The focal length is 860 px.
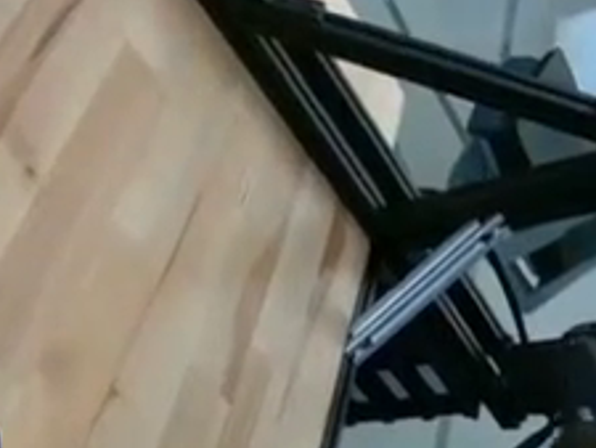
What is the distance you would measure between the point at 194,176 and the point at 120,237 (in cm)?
8.4

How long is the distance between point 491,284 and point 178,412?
1.961 feet

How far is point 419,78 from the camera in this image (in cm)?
58.5

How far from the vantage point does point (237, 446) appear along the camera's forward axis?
1.653 ft

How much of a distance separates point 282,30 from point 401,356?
34.0 cm

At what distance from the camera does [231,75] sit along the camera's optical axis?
58.9 centimetres

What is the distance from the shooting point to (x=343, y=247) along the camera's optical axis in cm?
66.8

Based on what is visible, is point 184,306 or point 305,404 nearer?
point 184,306

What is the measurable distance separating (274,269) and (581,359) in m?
0.36

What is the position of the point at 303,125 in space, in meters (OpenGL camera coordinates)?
(0.002, 0.070, -0.636)

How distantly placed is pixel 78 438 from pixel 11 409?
4.2 cm

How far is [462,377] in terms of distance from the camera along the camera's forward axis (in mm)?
800

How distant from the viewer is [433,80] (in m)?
0.58

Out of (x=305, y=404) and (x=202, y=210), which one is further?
(x=305, y=404)

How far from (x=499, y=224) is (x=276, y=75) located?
0.649ft

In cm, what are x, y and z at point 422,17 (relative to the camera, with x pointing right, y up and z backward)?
(40.4, 68.3, -301.2)

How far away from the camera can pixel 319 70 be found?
25.90 inches

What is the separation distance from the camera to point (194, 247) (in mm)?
514

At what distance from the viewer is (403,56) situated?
1.893 ft

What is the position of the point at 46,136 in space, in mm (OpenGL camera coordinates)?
(-128, 44, -430)
